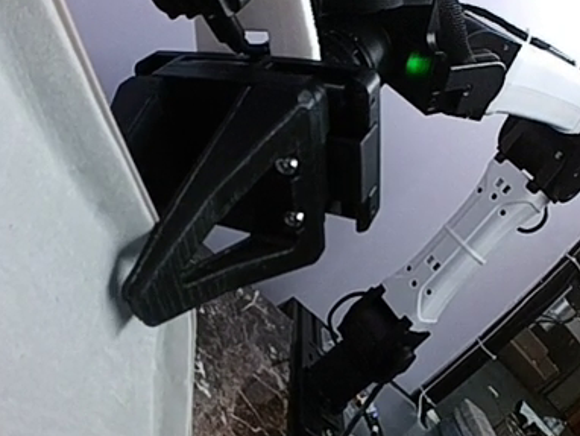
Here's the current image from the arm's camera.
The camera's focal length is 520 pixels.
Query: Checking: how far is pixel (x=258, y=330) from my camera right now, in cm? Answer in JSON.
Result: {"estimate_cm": 62.1}
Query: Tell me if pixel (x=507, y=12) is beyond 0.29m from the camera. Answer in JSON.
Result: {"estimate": true}
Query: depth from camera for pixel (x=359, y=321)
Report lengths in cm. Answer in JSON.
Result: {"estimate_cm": 55.3}
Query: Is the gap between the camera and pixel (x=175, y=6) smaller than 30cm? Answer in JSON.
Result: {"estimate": true}
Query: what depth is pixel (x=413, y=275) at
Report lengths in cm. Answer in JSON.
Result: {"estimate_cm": 52.7}
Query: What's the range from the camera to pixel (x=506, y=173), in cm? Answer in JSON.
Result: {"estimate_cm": 48.2}
